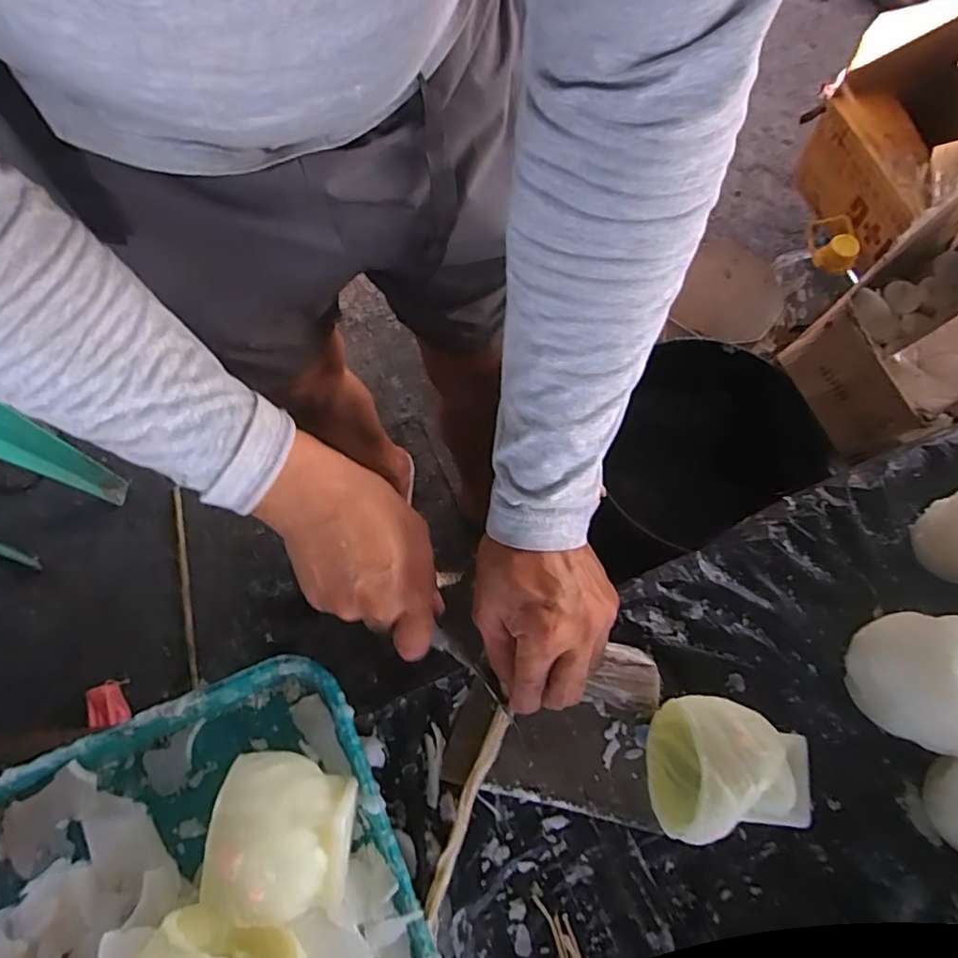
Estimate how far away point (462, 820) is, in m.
0.364
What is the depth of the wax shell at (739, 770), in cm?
35.6
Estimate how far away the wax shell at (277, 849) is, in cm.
33.4
